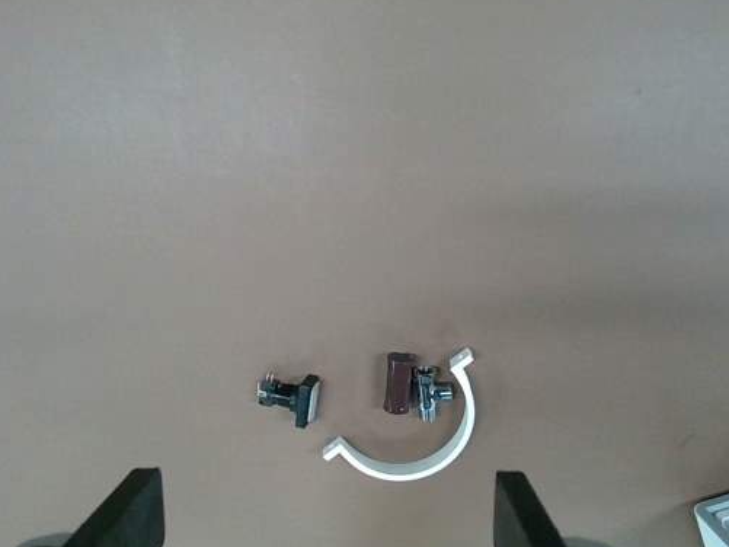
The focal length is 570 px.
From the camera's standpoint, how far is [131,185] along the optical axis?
57.8 centimetres

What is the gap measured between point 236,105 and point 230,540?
498 mm

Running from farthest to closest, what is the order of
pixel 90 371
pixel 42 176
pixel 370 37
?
pixel 90 371, pixel 42 176, pixel 370 37

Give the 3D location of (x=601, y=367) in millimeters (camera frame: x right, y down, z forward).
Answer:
(256, 102, 604)

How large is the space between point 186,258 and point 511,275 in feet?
1.11

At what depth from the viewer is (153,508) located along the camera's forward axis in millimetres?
144

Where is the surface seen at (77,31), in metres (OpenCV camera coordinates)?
(-0.278, -0.234, 0.548)

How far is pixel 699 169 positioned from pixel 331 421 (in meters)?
0.46

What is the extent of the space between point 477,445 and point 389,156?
33.3 cm

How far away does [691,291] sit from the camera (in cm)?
58.5

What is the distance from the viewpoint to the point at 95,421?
0.64 m

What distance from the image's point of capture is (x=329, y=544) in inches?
26.03

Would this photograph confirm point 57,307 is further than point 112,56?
Yes

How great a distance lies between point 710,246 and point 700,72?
172 mm

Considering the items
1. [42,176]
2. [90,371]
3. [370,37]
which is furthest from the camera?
[90,371]

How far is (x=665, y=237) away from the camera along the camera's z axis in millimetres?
573

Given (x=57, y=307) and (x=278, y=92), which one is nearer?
(x=278, y=92)

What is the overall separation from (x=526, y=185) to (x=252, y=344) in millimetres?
331

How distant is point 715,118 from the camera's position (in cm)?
54.8

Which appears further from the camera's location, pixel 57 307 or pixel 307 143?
pixel 57 307

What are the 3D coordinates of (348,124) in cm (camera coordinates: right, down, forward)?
(-1.6, -14.7, 56.0)

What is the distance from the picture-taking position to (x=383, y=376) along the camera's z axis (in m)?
0.61

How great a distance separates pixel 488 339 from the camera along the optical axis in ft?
1.97
